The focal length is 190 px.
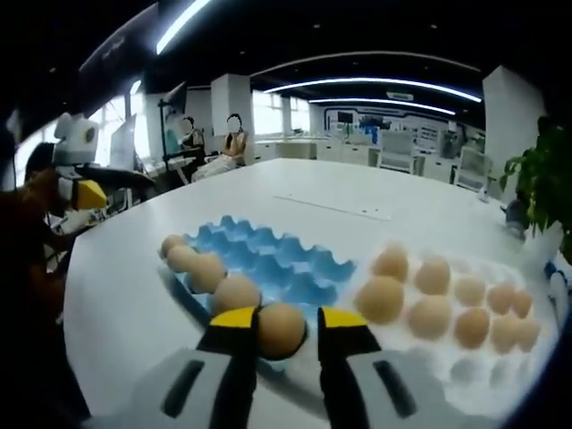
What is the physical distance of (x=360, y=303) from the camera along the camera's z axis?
0.141 metres

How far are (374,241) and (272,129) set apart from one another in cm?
615.6

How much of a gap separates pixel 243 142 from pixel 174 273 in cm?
231.0

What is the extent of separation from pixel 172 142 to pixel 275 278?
1908 millimetres

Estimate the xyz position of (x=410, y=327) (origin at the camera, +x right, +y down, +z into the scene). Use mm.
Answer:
(100, 87, 111)

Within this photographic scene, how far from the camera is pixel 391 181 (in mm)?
626

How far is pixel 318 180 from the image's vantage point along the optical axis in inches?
24.63

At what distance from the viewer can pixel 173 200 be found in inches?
21.12

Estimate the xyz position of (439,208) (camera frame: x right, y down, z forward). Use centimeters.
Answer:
(41.5, -3.5, 39.4)

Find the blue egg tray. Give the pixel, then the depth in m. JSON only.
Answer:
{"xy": [268, 264], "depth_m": 0.208}

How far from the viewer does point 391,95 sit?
426.9 centimetres

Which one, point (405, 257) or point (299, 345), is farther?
point (405, 257)

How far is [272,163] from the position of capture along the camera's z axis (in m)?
1.010

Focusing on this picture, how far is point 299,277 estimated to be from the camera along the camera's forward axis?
0.605 feet

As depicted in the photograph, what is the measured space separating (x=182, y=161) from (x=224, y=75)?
9.894ft

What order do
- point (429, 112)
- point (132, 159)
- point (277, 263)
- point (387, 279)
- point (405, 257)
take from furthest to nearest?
point (429, 112) → point (132, 159) → point (277, 263) → point (405, 257) → point (387, 279)

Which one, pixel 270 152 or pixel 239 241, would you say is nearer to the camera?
pixel 239 241

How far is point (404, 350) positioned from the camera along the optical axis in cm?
9.7
